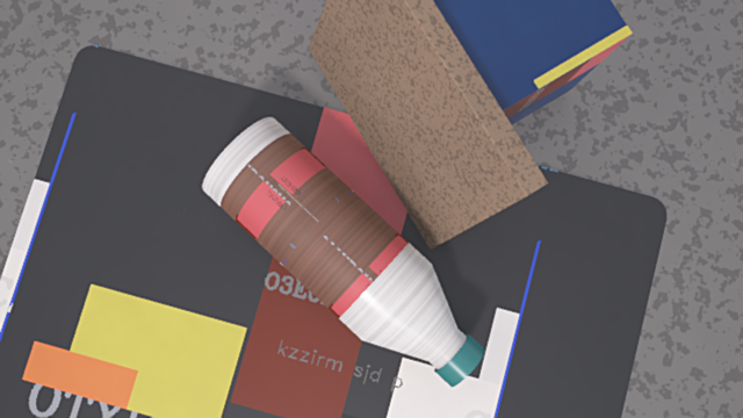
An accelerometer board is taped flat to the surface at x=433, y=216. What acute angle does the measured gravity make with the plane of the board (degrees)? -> approximately 20°
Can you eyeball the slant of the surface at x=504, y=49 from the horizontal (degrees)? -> approximately 0°
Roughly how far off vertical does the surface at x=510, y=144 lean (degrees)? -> approximately 70°
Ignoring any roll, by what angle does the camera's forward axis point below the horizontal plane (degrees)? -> approximately 84°
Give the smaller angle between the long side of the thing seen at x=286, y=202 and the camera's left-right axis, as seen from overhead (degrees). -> approximately 43°
